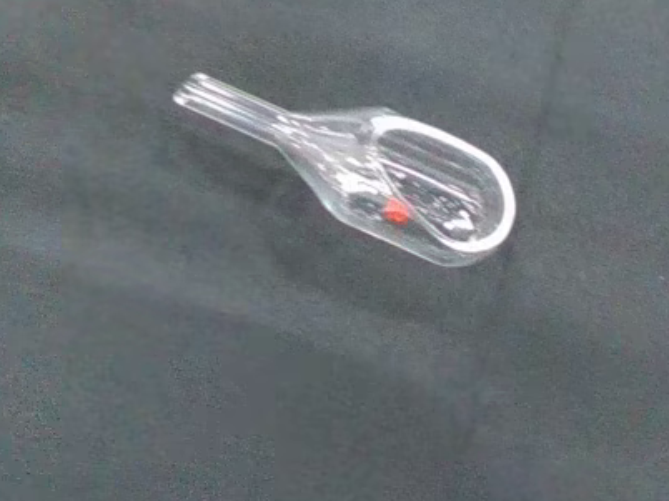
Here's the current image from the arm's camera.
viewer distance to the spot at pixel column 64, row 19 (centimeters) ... 33
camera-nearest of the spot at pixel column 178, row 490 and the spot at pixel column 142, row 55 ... spot at pixel column 178, row 490
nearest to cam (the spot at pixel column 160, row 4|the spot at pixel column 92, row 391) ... spot at pixel column 92, row 391
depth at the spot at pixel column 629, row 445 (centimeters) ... 27
